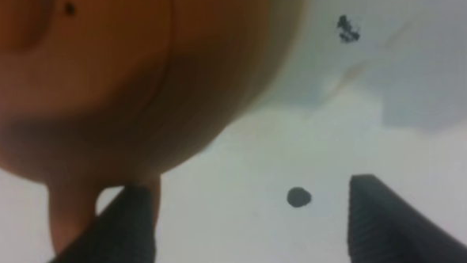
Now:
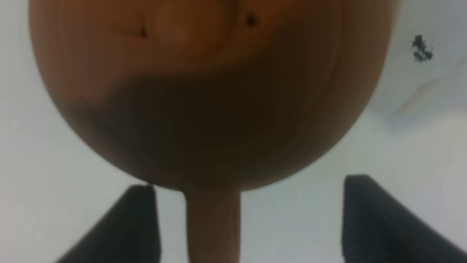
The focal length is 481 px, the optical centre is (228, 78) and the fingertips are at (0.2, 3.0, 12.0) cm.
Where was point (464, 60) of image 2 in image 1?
[394, 38]
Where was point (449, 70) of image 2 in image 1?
[379, 50]
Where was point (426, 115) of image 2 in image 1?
[358, 98]
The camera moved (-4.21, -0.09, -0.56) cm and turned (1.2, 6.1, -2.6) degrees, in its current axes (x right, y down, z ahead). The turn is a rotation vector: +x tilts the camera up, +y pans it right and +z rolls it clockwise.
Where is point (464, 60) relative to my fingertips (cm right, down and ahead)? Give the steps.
Match in image 1: (394, 38)
Lens distortion: small
Without the rotation = (394, 38) rotated by (-1.2, -6.1, 2.6) degrees = (340, 55)
Disparity in x = 340 - 464 = -124 px
Pixels from centre = 340 - 228 = 112 px
Depth = (focal length * move right - pixels from centre * move ahead) / disparity = (481 * (-4.21) - 112 * (-0.56)) / (-124) = (-2025.01 - (-62.72)) / (-124) = -1962.29 / (-124) = 15.8 cm
Right of the camera = (x - centre x) * depth / focal length = (464 - 228) * 15.8 / 481 = 7.8 cm
Down from the camera = (y - centre y) * depth / focal length = (60 - 78) * 15.8 / 481 = -0.6 cm
From the fingertips = (right, down, depth) - fingertips = (7.8, -0.6, 15.8) - (0.2, 3.0, 12.0) = (7.6, -3.6, 3.8) cm
If I closed now, would that point be between the fingertips? no
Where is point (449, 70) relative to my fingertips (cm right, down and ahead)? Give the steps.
Match in image 1: (379, 50)
Lens distortion: small
Without the rotation = (379, 50) rotated by (-1.2, -6.1, 2.6) degrees = (325, 66)
Disparity in x = 325 - 449 = -124 px
Pixels from centre = 325 - 228 = 97 px
Depth = (focal length * move right - pixels from centre * move ahead) / disparity = (481 * (-4.21) - 97 * (-0.56)) / (-124) = (-2025.01 - (-54.32)) / (-124) = -1970.69 / (-124) = 15.9 cm
Right of the camera = (x - centre x) * depth / focal length = (449 - 228) * 15.9 / 481 = 7.3 cm
Down from the camera = (y - centre y) * depth / focal length = (70 - 78) * 15.9 / 481 = -0.3 cm
From the fingertips = (right, down, depth) - fingertips = (7.3, -0.3, 15.9) - (0.2, 3.0, 12.0) = (7.1, -3.3, 3.9) cm
If I closed now, would that point be between the fingertips? no
